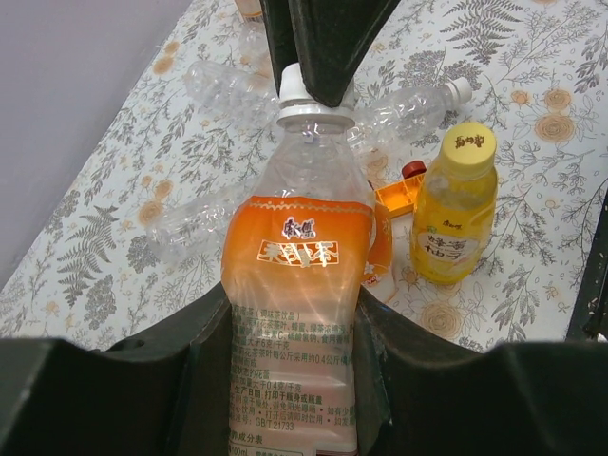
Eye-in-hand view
Based on this photo, what's the distance between the surface at x=497, y=439 and the surface at x=328, y=273, in centimeters? Leave out the unit.

6.8

Work out how far the surface at x=564, y=273 is from the camera's viewpoint. Report lengths in centimeters. Leave out the unit.

36.8

Identify whichever of the surface at x=111, y=277 and the surface at x=328, y=273 lies farther from the camera.

surface at x=111, y=277

